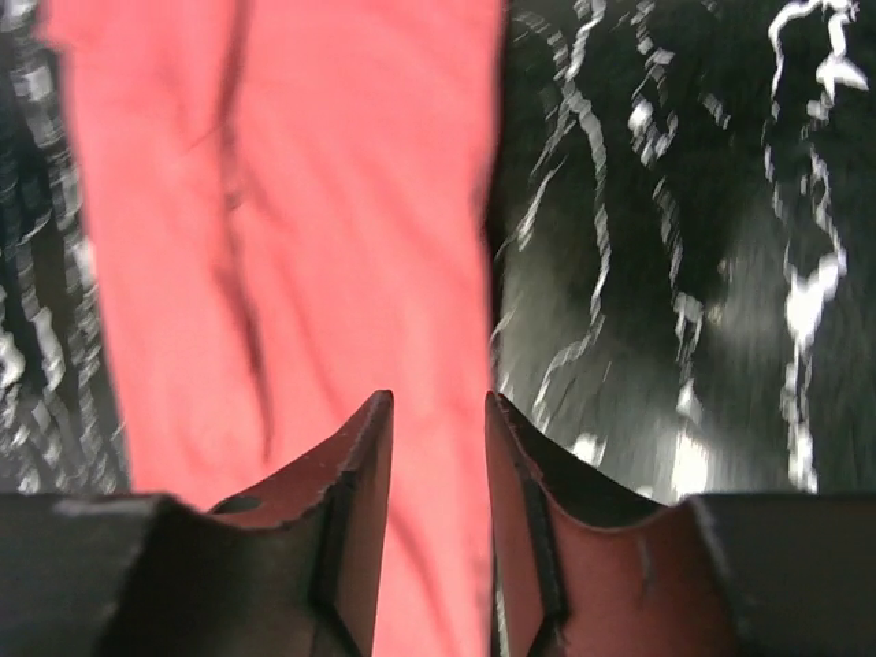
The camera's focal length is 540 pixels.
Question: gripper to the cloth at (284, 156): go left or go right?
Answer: Left.

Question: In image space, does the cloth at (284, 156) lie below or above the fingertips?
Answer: Above.

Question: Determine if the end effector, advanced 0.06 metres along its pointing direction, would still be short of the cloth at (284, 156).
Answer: Yes.

